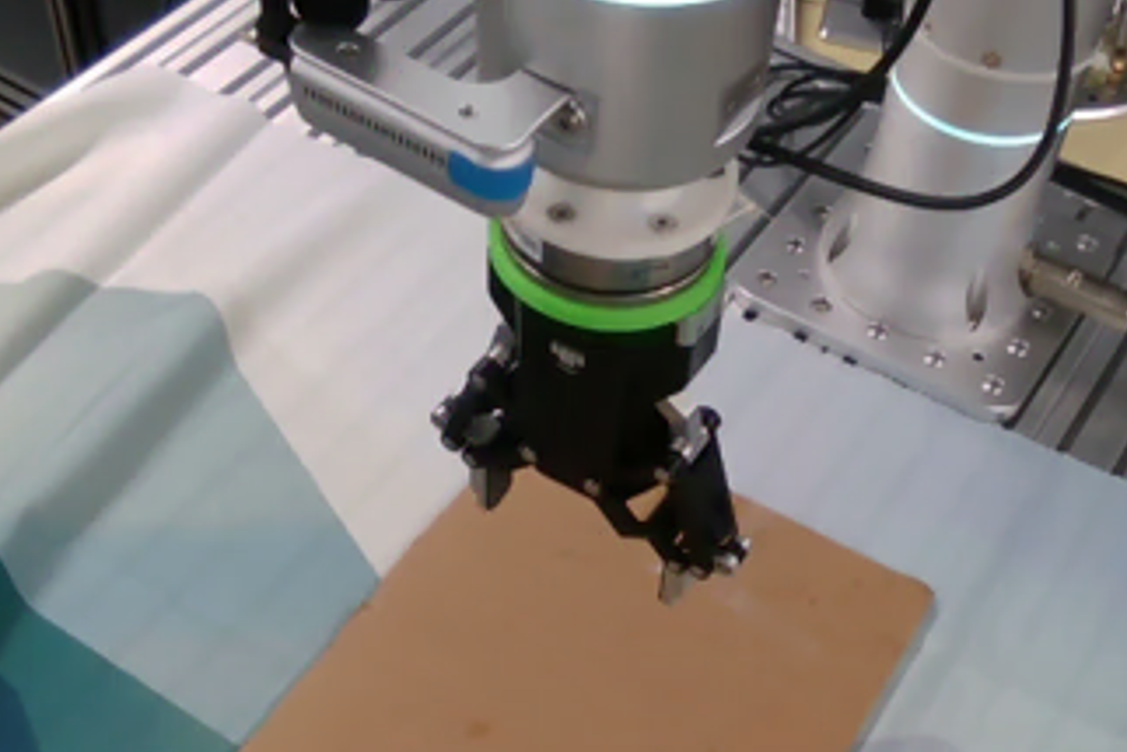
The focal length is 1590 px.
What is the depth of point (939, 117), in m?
1.020
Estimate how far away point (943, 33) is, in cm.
98.1
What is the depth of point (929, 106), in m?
1.020
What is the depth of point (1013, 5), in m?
0.944
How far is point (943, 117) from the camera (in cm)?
101.8
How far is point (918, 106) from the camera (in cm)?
102.7
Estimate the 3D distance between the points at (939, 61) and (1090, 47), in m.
0.093
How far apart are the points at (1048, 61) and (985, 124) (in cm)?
5.5
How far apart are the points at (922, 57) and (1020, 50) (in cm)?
6.8
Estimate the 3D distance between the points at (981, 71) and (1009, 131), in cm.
4.8
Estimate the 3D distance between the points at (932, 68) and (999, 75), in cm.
4.5
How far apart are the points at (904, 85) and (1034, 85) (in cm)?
8.9
